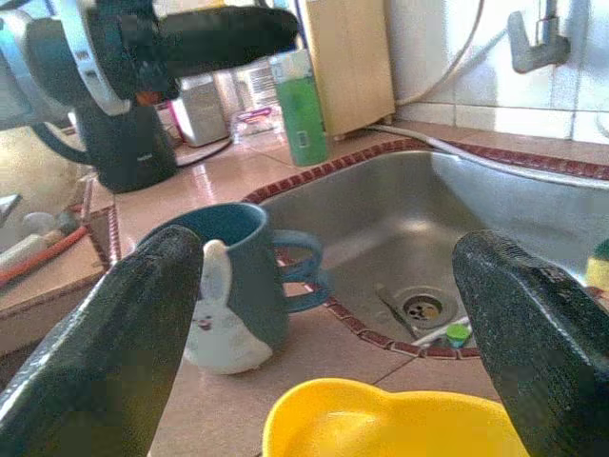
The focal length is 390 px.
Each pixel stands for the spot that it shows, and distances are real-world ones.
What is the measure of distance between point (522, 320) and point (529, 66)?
18.18 inches

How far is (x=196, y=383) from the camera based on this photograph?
0.253 meters

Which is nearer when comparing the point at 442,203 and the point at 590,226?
the point at 590,226

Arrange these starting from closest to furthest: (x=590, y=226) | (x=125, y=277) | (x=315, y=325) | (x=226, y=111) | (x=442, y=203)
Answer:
(x=125, y=277) → (x=315, y=325) → (x=590, y=226) → (x=442, y=203) → (x=226, y=111)

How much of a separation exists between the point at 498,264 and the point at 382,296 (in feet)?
1.550

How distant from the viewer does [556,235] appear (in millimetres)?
444

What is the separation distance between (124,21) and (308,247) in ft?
0.529

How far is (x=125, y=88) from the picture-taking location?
0.730ft

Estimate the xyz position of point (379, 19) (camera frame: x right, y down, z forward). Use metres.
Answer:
(0.125, -0.343, 0.639)

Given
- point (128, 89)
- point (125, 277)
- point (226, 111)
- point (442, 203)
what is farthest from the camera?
point (226, 111)

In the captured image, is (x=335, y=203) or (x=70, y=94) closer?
(x=70, y=94)

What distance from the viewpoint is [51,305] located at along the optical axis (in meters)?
0.638

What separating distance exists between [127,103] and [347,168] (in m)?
0.406

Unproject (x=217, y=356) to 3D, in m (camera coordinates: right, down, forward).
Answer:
(-0.052, 0.078, 0.227)

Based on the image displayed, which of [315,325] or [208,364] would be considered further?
[315,325]

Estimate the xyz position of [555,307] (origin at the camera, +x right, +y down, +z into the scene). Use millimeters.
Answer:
(42, 14, 63)

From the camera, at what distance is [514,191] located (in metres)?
0.472

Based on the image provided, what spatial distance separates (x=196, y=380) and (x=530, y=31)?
505 millimetres

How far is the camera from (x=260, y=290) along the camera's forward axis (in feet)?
0.720

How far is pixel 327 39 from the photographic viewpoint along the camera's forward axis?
1.968 feet

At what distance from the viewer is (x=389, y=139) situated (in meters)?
0.637

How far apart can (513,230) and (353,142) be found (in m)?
0.292

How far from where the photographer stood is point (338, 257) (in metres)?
0.610
